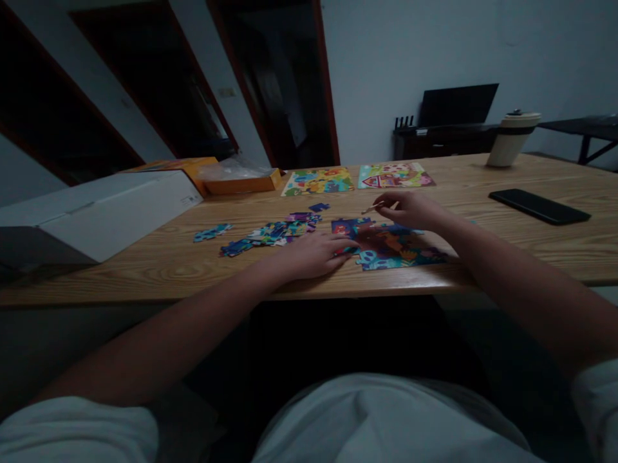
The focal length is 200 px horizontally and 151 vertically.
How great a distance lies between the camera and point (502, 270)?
21.7 cm

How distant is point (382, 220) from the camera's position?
432 mm

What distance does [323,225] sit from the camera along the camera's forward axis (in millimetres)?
458

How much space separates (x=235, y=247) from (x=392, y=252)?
305mm

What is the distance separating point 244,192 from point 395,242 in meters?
0.556

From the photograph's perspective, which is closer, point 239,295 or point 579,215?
point 239,295

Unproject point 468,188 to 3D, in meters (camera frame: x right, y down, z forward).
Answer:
(0.432, -0.153, 0.495)

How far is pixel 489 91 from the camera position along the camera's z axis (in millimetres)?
1721

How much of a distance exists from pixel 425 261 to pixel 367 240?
112mm

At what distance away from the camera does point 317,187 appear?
0.670 m

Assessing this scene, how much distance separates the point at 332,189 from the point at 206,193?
1.374 ft

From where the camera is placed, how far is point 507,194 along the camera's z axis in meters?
0.431

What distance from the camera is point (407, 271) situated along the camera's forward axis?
301 millimetres

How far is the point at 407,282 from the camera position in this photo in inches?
11.23

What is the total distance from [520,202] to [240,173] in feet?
2.388

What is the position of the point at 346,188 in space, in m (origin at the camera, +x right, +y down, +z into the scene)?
(0.120, -0.178, 0.622)

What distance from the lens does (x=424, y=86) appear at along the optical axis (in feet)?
6.016

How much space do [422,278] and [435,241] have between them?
0.354 ft

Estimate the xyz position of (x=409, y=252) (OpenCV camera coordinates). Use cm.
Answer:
(17.3, 4.9, 33.1)

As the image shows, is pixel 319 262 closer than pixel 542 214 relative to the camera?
Yes
